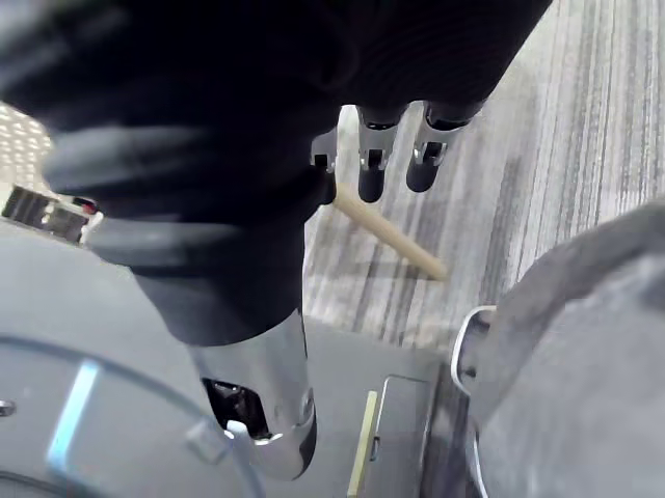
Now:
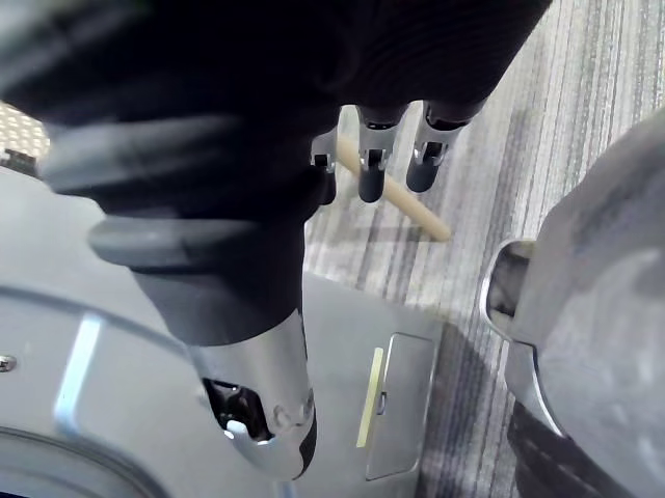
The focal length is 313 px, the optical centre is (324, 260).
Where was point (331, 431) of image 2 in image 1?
[322, 478]
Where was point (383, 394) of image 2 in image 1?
[377, 439]
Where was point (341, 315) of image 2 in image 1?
[335, 358]
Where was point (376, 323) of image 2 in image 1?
[371, 365]
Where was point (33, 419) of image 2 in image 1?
[27, 464]
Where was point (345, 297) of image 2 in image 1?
[340, 340]
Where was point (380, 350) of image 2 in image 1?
[374, 393]
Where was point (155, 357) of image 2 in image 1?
[148, 403]
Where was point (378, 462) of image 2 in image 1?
out of view
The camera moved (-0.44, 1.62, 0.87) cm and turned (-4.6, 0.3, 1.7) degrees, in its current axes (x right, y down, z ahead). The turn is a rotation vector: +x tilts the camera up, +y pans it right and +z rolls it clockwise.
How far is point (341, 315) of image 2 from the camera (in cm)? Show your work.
In image 1: (335, 358)
Lens distortion: small
With the camera's turn undone = (335, 358) rotated by (4.6, -0.3, -1.7) degrees = (336, 331)
Disparity in y = 331 - 315 = 16 px
Pixels from centre = 331 - 260 = 71 px
Depth = (focal length * move down - pixels from centre * move ahead) / disparity = (313 * 1.62 - 71 * 0.87) / 16 = (507.06 - 61.77) / 16 = 445.29 / 16 = 27.8 cm
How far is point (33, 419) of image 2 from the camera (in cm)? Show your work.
In image 1: (27, 464)
Lens distortion: too large to triangulate
Estimated depth ≈ 15.1 cm
